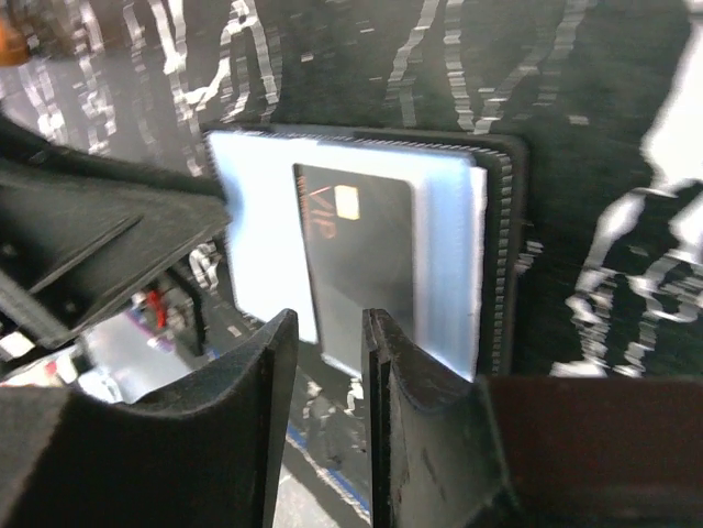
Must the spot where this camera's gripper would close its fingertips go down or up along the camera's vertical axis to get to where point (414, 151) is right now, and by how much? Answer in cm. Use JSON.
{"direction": "up", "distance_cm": 5.0}

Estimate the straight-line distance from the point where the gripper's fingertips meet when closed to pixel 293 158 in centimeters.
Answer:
6.1

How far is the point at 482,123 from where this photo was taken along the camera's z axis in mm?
115

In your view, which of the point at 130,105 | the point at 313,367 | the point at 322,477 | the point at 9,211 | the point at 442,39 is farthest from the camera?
the point at 322,477

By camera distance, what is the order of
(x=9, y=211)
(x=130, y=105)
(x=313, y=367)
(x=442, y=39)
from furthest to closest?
(x=130, y=105) > (x=313, y=367) > (x=9, y=211) > (x=442, y=39)

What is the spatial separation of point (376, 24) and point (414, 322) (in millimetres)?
96

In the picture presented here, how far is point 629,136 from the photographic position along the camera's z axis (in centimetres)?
9.4

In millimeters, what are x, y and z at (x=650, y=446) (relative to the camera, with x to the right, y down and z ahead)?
(22, 13, 31)

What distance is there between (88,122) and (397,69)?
28.2 centimetres

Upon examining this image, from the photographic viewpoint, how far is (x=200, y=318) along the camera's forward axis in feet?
1.050

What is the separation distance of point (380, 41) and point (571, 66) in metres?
0.055

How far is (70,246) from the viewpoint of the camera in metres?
0.170

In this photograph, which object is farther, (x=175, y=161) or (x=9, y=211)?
(x=175, y=161)

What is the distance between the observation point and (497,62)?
106mm

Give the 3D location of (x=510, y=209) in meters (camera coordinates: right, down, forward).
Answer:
(0.043, -0.016, 0.116)

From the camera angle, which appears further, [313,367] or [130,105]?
[130,105]

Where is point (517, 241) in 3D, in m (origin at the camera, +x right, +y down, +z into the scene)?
(0.047, -0.008, 0.122)

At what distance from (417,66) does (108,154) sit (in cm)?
27.4

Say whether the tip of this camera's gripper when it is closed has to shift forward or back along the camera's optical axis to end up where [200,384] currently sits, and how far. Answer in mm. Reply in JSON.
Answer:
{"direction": "back", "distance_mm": 65}

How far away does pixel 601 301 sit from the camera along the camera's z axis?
0.113 m

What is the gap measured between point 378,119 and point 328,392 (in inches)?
5.94

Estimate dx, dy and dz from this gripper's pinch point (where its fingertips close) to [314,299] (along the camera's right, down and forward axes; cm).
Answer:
(-0.9, -0.3, 4.2)

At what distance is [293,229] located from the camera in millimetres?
179

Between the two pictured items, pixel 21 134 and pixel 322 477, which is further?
pixel 322 477

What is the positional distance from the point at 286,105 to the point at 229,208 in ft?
0.215

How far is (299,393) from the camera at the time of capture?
0.262m

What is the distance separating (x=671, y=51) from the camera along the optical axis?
3.30 inches
